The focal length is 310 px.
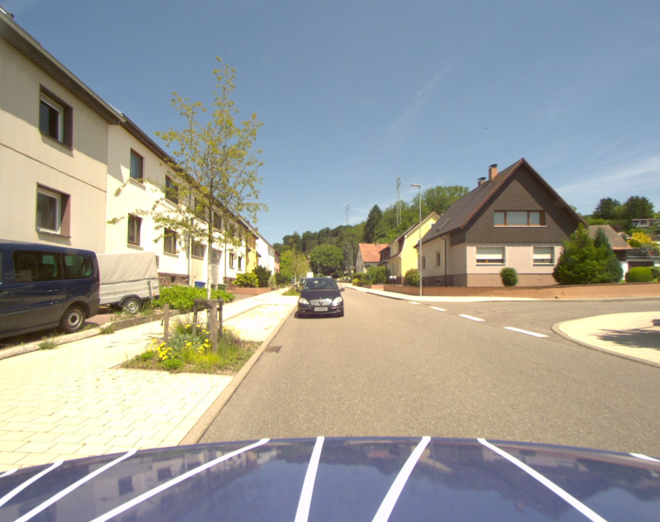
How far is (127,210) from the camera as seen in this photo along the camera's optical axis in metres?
13.0

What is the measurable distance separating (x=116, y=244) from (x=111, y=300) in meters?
3.70

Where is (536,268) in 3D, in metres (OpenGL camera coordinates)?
(15.55, -0.61, -24.05)

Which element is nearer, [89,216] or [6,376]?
[6,376]

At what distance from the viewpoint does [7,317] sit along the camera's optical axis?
5.16 meters

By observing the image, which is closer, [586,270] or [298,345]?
[298,345]

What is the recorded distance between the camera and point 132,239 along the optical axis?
43.6 ft

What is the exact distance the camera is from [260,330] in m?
9.58

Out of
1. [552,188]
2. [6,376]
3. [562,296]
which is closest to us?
[6,376]

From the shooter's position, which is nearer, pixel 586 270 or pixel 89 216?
pixel 89 216

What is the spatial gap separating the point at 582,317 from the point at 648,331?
10.6 feet

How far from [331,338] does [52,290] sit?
620 centimetres

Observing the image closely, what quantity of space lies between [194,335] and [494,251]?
23842mm

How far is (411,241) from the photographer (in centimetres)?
4364

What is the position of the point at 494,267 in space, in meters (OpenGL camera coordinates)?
(12.35, -0.53, -23.99)

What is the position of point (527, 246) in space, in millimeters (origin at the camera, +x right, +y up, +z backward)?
(14851, 1008, -24120)

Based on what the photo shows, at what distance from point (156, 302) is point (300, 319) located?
5123 mm

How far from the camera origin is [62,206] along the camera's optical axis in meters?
9.74

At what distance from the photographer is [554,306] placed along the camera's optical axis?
15.1 meters

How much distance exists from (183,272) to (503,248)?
22746 millimetres

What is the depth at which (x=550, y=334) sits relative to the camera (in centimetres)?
888

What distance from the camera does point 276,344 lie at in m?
7.80

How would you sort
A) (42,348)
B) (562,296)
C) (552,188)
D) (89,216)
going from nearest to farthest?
(42,348) → (89,216) → (562,296) → (552,188)
